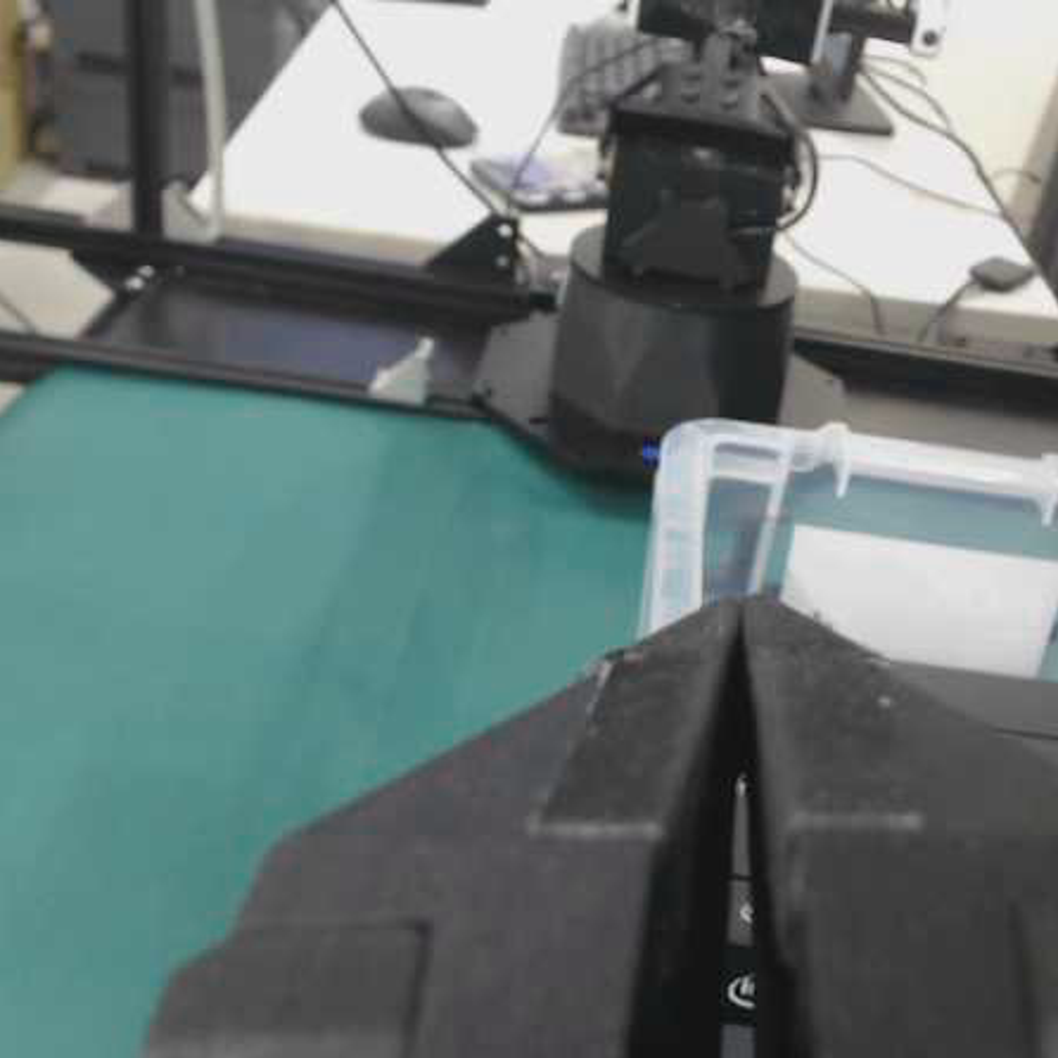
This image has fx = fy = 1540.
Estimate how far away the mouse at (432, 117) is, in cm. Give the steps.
True size ≈ 9.4 cm
Edge pixels: (361, 109), (472, 122)
Size in pixels = √((472 - 361)² + (122 - 109)²) = 112 px
Depth = focal length · true size / size in pixels = 1540 · 9.4 / 112 = 129.2 cm
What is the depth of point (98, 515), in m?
0.675
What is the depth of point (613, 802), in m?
0.087
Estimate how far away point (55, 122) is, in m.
3.255
